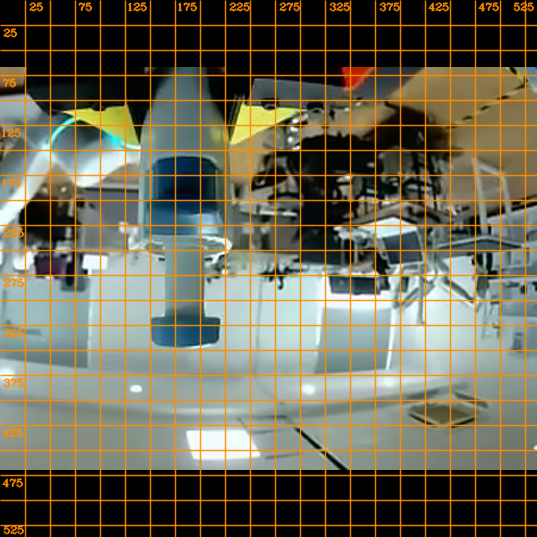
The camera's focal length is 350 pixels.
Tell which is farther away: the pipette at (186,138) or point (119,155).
Point (119,155), I'd say.
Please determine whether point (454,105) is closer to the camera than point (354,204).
Yes.
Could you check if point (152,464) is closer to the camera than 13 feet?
Yes.
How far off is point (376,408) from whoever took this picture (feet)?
That's 13.4 feet.
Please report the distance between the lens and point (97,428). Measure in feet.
Looks like 9.2 feet.
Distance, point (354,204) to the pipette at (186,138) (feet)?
It comes to 10.2 feet.
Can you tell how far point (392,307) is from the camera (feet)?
About 11.3 feet from the camera.
